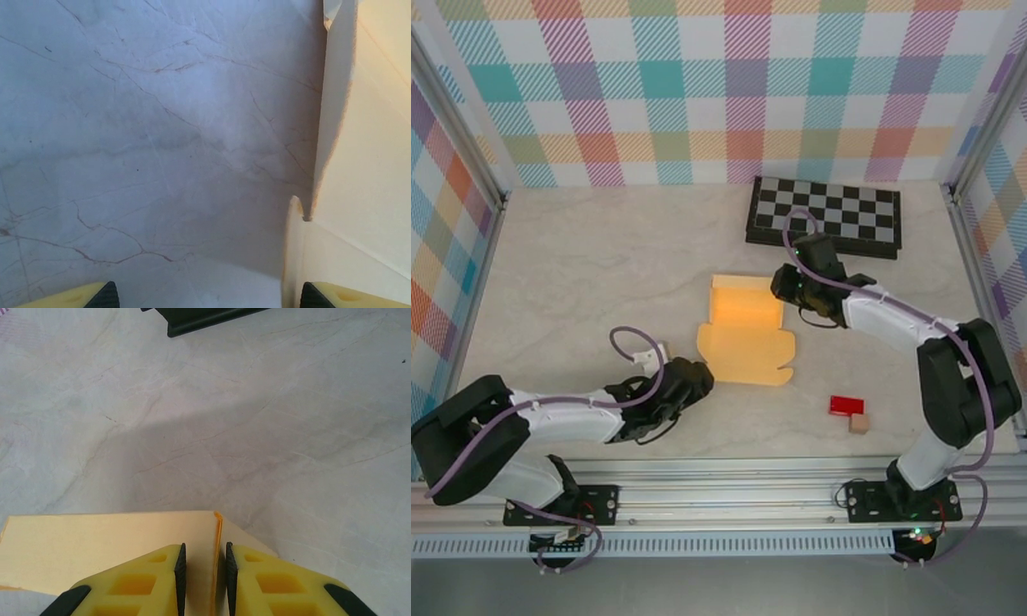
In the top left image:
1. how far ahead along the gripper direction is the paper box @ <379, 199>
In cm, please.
Approximately 8cm.
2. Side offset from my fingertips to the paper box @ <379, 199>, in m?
Around 0.10m right.
